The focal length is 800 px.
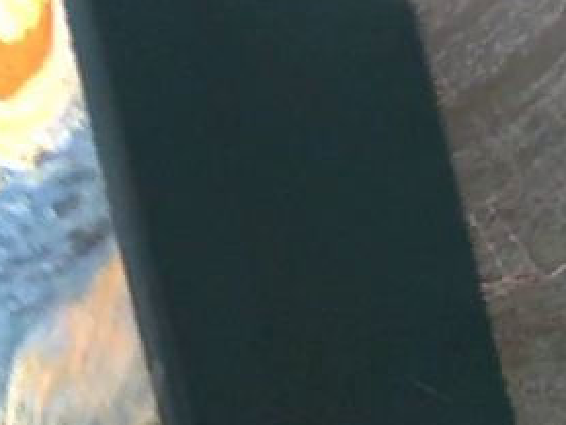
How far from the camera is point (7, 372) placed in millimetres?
91

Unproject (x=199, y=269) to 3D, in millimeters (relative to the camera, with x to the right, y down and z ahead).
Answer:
(-9, 6, 81)

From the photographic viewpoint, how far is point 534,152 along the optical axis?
129mm

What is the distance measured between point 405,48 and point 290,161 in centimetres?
4.2

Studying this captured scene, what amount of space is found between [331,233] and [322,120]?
0.050 ft

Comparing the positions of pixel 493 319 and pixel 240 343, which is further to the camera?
pixel 493 319

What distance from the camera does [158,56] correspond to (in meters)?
0.085

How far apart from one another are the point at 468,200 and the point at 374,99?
0.028 m

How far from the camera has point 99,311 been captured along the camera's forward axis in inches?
3.15

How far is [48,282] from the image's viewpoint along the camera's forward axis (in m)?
0.085

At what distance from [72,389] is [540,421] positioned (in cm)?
8.0

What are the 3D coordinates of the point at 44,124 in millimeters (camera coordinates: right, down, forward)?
(-25, -9, 83)

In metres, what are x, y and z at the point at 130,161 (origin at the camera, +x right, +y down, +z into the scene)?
(-0.015, -0.005, 0.078)

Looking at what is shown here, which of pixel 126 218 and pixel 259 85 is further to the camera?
pixel 259 85

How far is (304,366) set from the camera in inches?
3.55

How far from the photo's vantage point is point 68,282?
0.083m

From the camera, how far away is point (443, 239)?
125mm

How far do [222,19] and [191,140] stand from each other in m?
0.017

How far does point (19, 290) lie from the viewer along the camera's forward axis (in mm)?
88

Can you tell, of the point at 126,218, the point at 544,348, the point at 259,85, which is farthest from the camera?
the point at 544,348

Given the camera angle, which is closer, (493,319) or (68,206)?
(68,206)

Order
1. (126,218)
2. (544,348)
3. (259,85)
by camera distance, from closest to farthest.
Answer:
(126,218), (259,85), (544,348)

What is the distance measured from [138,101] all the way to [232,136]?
1.4cm
